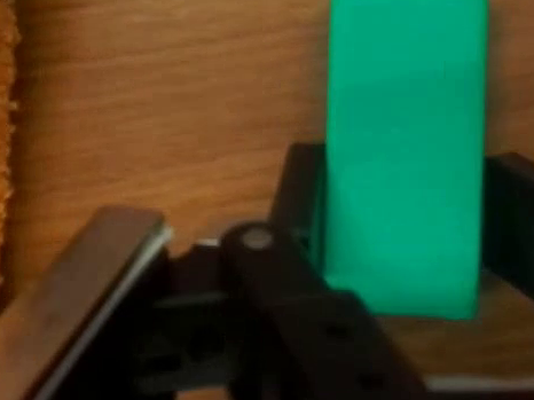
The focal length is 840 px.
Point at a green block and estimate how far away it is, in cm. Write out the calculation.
Position in the image: (407, 36)
Edges: (325, 150), (482, 155)
Apparent size = √((482 − 325)² + (155 − 150)²) = 157 px
Actual size ≈ 3.0 cm
Distance = focal length × actual size / apparent size = 840 × 3.0 / 157 = 16.1 cm
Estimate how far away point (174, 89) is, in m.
0.19
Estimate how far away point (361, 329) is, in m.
0.10
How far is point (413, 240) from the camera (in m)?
0.16
